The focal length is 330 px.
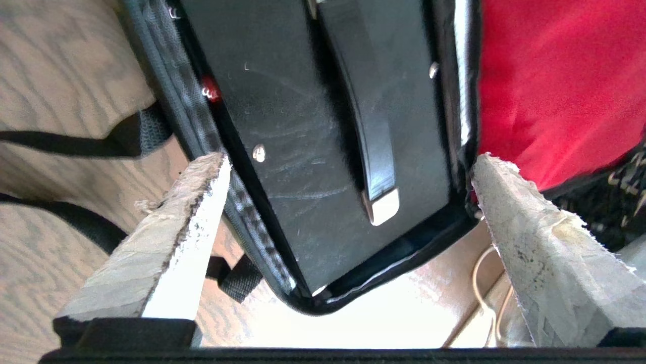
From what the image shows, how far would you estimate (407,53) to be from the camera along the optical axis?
22.4cm

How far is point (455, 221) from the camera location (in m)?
0.300

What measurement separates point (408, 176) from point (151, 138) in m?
0.188

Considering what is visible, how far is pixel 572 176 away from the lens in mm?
291

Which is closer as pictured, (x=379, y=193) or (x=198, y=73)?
(x=198, y=73)

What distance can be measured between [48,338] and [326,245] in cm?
28.5

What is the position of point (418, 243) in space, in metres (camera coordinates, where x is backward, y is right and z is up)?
(-0.295, 0.082, -0.053)

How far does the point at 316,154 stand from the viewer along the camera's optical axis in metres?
0.223

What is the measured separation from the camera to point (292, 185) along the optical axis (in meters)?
0.223

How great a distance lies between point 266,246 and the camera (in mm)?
231

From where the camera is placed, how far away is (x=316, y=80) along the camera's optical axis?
0.661ft

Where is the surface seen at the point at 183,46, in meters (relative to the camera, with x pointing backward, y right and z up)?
(-0.159, -0.070, 0.067)

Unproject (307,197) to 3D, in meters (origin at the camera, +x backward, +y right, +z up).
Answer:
(-0.233, -0.014, -0.009)

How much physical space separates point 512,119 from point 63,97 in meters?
0.359

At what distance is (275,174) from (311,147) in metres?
0.030

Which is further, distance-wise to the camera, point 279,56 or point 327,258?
point 327,258

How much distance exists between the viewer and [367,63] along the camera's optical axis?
0.674 feet

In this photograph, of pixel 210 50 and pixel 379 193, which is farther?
pixel 379 193

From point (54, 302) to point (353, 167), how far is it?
30.3 cm

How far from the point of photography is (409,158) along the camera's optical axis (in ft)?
0.855

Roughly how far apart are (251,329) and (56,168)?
0.281 meters
